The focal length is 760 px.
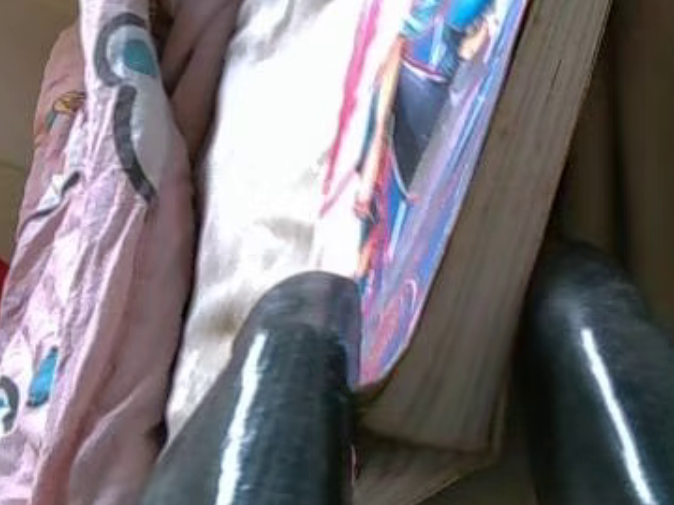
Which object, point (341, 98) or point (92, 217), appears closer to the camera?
point (341, 98)

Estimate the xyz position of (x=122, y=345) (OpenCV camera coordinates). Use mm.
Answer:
(-105, 46, 385)

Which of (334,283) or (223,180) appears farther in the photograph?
(223,180)

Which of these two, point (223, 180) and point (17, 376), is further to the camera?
point (17, 376)

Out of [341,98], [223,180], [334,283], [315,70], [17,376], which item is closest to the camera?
[334,283]

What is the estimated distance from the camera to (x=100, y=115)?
44.8 centimetres

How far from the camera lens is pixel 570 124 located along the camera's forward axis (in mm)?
95

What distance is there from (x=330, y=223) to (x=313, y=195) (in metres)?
0.033

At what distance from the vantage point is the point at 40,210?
2.954 ft

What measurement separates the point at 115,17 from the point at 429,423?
44.7 centimetres

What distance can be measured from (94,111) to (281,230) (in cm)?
21.7

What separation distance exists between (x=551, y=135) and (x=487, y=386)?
3.3 cm

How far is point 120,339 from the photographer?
0.386 metres

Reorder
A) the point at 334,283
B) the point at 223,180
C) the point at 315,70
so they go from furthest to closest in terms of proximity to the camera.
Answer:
the point at 223,180 > the point at 315,70 > the point at 334,283

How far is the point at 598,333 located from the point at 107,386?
34.0cm

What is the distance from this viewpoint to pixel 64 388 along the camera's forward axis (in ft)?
1.232

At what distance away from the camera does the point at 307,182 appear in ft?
0.918

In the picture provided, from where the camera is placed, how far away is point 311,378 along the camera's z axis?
70mm

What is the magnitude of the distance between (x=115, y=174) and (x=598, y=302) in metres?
0.382

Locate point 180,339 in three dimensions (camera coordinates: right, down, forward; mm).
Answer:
(-79, 45, 395)

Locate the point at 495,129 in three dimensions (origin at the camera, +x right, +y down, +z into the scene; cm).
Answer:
(1.9, -1.5, 9.0)

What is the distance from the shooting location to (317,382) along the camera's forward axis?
0.229ft

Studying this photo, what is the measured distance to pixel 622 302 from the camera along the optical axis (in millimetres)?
78
